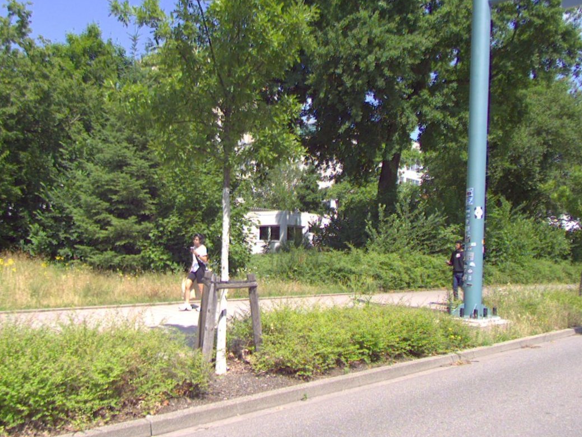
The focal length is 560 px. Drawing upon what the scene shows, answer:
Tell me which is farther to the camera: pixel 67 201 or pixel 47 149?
pixel 47 149

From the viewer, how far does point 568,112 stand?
3464cm

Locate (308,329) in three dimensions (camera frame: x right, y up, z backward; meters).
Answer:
(0.22, -1.45, -7.60)

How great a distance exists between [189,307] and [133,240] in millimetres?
6089

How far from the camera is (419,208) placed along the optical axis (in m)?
22.9

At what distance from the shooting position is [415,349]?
8.42 m

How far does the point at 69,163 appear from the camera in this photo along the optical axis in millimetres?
20930

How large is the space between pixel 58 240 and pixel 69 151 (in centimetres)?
380

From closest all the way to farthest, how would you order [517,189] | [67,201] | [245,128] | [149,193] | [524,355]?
[245,128] < [524,355] < [149,193] < [67,201] < [517,189]

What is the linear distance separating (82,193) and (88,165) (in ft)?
3.65

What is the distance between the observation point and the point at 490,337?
978 centimetres

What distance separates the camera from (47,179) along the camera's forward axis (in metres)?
21.0

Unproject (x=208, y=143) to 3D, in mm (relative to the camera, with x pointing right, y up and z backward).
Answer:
(-981, 855, -6590)

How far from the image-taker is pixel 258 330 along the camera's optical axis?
7.28 meters

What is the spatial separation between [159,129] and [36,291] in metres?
6.23

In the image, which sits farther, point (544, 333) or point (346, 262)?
point (346, 262)

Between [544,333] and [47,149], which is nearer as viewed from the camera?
[544,333]

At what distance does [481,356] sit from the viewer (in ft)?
29.4

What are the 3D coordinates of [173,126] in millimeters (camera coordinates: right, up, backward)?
(-1435, 1088, -6750)

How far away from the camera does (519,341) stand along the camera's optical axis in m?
10.3

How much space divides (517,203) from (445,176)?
14.3ft

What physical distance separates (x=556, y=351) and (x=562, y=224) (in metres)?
29.3

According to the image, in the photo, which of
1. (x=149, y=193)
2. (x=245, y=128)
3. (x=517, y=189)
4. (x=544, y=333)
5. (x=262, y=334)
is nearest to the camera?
(x=262, y=334)
